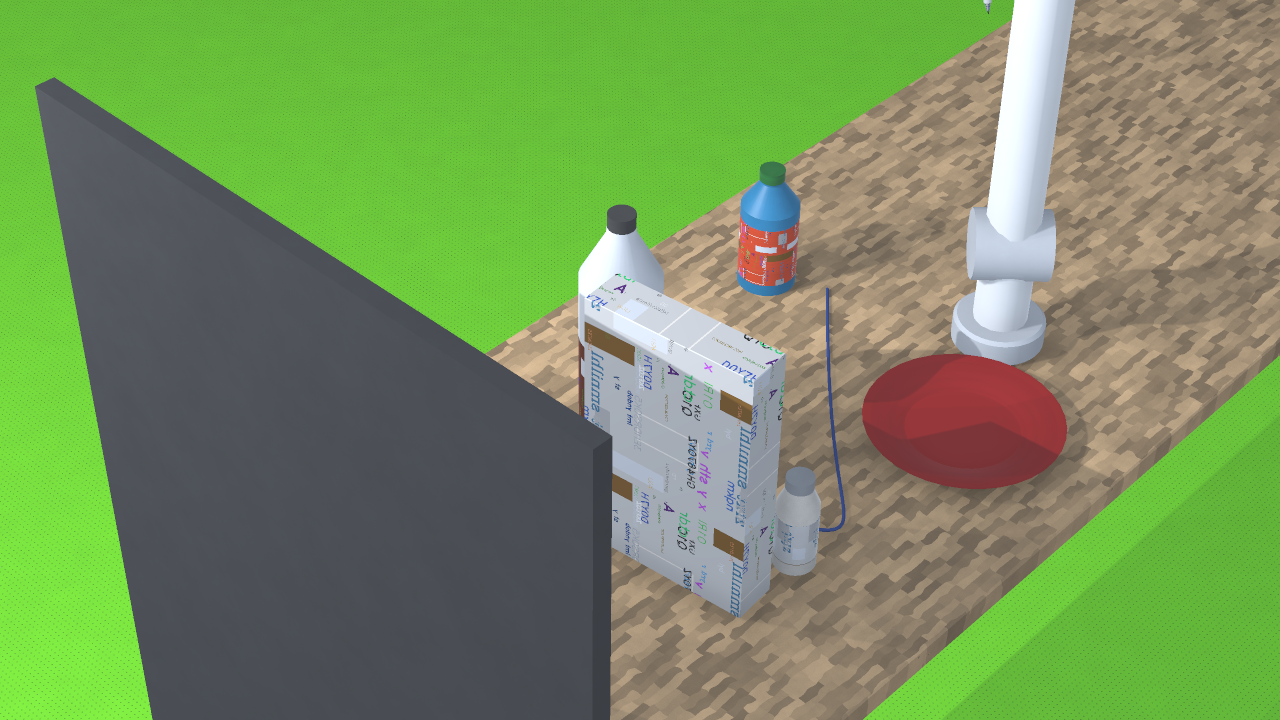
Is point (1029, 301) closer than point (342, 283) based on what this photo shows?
No

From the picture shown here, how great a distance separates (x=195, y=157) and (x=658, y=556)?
239.2 centimetres

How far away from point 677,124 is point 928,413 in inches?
83.74

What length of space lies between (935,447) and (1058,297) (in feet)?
1.056

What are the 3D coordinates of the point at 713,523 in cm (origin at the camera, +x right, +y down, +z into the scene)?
(7.2, 16.0, 222.0)

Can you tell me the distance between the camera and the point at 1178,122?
116.88 inches

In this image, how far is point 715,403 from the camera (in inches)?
83.60

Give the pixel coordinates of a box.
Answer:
[686,439]

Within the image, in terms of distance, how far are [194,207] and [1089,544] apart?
7.065ft

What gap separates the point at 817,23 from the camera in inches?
191.31

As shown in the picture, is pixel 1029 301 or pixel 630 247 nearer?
pixel 630 247

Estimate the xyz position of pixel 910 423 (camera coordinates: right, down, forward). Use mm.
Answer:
(298, 70, 2498)

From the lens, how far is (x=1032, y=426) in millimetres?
2491

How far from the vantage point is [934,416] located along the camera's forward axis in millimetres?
2508

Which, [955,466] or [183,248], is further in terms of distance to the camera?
[955,466]

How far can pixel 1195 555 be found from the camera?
11.922 feet

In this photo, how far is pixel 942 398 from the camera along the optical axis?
253.1 centimetres

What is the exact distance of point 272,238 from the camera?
5.826 ft
